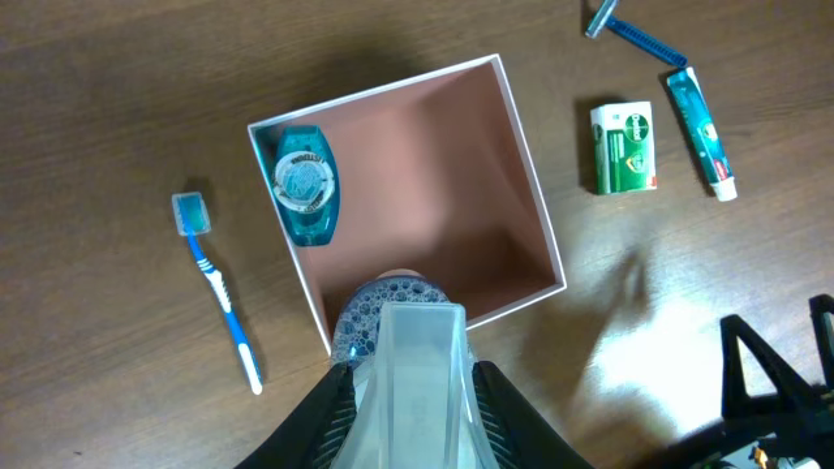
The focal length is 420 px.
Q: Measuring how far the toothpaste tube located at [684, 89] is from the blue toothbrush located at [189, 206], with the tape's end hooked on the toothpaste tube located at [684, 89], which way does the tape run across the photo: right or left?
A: left
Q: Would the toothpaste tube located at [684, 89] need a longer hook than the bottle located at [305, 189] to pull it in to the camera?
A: yes
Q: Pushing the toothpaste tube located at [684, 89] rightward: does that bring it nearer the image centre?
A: no
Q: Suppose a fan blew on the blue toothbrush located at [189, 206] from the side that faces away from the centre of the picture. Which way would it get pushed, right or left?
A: right
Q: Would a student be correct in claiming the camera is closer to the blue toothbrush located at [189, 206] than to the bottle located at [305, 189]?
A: no
